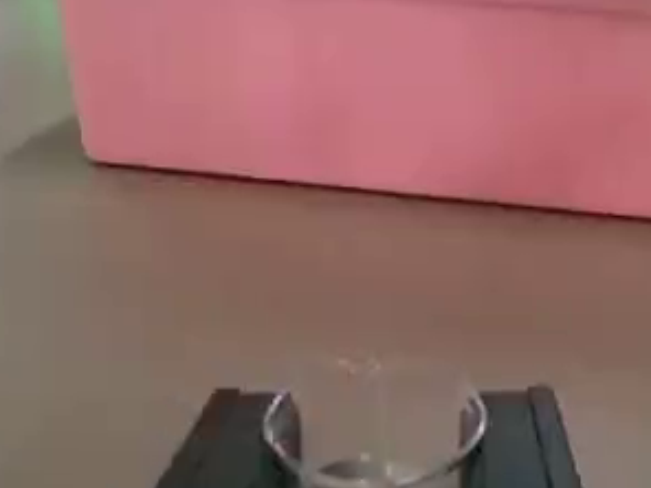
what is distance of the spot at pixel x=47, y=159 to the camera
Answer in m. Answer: roughly 0.396 metres
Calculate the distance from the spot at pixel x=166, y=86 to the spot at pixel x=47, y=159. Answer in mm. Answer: roughly 72 millimetres
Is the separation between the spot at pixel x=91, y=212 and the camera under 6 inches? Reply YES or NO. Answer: NO
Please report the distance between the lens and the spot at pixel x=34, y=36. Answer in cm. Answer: roughly 60.6 centimetres
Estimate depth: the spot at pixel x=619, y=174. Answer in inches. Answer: roughly 13.3 inches
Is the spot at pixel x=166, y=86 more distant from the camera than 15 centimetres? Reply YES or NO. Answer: YES
